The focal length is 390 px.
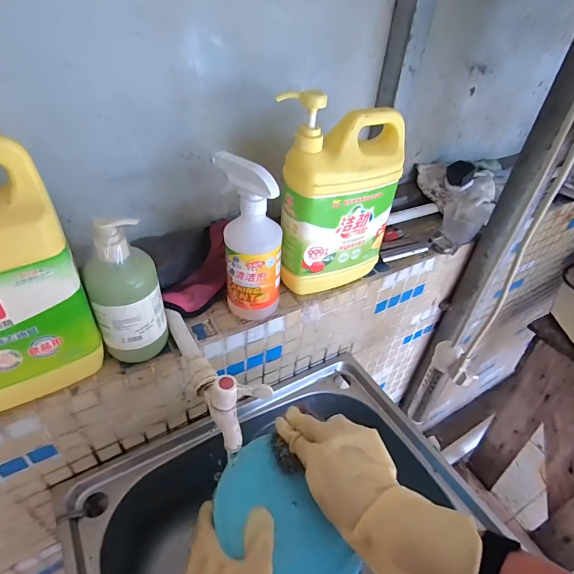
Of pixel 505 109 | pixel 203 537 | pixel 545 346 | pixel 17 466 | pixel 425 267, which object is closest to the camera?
pixel 203 537

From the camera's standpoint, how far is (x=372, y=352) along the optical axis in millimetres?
804

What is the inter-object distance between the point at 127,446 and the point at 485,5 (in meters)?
0.886

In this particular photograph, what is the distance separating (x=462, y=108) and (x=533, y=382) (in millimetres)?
755

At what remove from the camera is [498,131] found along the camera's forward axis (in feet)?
2.845

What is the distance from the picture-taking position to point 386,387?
3.298ft

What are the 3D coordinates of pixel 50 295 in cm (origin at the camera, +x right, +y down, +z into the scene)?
(-22.0, 0.8, 36.3)

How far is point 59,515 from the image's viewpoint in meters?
0.487

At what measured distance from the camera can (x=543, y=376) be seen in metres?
1.042

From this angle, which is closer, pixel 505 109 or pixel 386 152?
pixel 386 152

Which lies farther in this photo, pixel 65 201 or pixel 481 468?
pixel 481 468

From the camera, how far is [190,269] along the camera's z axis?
1.767 ft

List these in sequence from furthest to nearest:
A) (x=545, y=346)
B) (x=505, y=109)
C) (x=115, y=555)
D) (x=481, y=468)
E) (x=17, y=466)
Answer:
1. (x=481, y=468)
2. (x=545, y=346)
3. (x=505, y=109)
4. (x=115, y=555)
5. (x=17, y=466)

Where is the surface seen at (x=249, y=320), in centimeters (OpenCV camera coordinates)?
(-5.2, 4.7, 54.2)

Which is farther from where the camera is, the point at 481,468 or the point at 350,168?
the point at 481,468

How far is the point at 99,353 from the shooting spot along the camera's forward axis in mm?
460

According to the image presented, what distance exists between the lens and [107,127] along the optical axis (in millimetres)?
459

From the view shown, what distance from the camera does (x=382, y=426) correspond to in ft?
2.101

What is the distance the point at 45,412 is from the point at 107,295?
0.162m

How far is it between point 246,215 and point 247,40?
0.218 m

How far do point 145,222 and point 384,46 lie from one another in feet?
1.422

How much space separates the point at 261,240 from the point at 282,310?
0.131m

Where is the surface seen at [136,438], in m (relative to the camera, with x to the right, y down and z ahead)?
(-0.212, 0.214, 0.549)
